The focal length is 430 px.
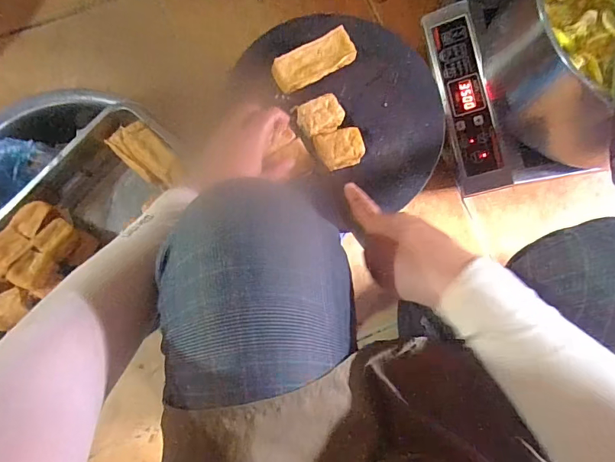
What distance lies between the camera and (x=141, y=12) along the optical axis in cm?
93.3

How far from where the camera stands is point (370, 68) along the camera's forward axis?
0.558m

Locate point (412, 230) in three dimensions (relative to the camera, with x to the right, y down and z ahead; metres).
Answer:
(0.090, 0.000, 0.370)

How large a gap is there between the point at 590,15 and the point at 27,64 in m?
1.053

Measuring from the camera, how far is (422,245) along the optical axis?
355mm

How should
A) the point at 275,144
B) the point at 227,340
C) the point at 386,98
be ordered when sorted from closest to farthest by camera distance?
the point at 227,340 < the point at 275,144 < the point at 386,98

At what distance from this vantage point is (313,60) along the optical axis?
531 millimetres

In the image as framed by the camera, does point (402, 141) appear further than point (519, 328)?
Yes

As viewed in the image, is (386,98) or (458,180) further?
(458,180)

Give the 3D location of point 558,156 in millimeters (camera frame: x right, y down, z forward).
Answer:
(416, -123, 711)

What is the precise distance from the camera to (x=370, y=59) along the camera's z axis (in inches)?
21.93

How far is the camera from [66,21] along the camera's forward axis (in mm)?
919

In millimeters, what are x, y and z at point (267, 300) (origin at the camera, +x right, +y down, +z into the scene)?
(-26, 47, 286)

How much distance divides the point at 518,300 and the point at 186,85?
79.5 centimetres

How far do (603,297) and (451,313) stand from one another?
14.5 cm

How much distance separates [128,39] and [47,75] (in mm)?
181

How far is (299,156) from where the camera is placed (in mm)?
503

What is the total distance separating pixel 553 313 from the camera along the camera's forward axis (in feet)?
1.054

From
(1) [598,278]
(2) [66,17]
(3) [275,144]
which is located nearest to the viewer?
(1) [598,278]

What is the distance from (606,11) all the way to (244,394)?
0.803 metres

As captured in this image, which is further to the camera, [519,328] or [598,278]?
[598,278]

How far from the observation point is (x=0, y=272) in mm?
585

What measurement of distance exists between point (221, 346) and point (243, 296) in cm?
3.7
